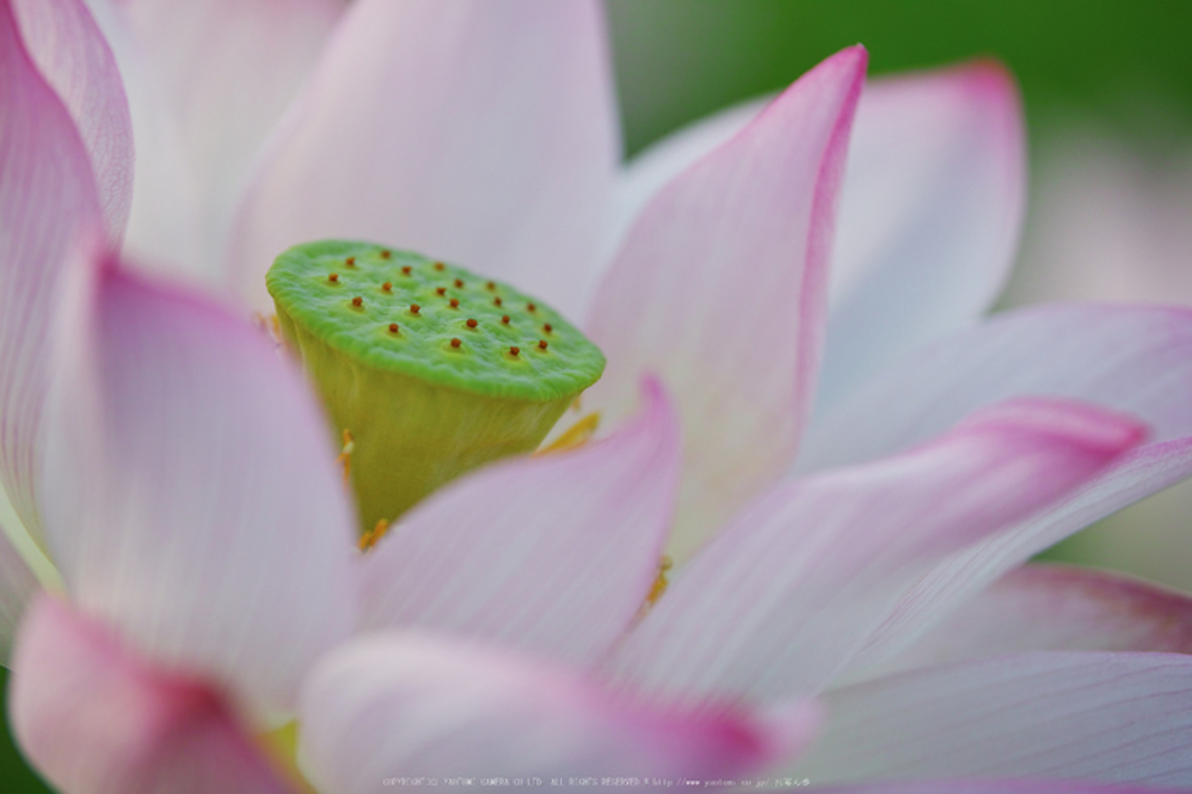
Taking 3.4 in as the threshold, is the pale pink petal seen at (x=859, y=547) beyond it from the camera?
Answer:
yep
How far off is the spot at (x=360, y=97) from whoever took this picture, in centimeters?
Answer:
24.6 cm
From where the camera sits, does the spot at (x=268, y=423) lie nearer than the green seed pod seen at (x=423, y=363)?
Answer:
yep
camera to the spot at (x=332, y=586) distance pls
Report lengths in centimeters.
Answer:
16.6 cm
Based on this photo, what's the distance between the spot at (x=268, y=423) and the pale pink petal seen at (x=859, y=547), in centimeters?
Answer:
5.2 cm
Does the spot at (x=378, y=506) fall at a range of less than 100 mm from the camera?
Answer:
nope
